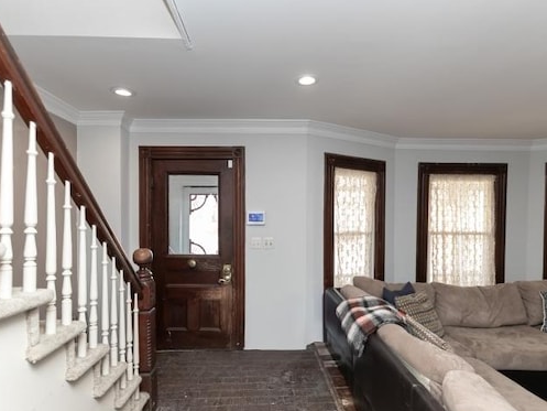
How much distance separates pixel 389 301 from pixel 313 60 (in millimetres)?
2184

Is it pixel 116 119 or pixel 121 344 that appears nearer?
pixel 121 344

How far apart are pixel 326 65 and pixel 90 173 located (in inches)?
92.3

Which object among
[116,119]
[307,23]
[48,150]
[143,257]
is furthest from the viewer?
[116,119]

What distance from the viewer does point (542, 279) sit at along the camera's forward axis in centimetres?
402

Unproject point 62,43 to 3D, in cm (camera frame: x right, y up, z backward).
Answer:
(-120, 91, -188)

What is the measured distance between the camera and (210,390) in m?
2.52

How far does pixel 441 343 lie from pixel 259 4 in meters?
2.28

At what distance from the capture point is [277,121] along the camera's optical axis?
3340mm

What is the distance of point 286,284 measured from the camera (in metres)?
3.35

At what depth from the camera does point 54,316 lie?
4.07ft

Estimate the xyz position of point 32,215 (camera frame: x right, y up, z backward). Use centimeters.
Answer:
(-83, -4, -112)

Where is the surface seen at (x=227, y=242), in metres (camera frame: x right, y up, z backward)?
(-0.47, -0.38, -3.34)

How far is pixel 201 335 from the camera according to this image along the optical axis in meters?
3.31

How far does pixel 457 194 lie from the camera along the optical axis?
13.6 ft

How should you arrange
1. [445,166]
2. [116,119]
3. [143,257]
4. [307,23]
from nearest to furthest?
[307,23], [143,257], [116,119], [445,166]

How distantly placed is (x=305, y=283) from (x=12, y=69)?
2868mm

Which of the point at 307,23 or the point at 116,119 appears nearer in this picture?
the point at 307,23

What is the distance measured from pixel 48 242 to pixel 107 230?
45 cm

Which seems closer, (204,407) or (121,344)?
(121,344)

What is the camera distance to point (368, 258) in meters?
3.89

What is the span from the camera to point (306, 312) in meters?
3.36

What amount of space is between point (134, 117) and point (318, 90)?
182 centimetres
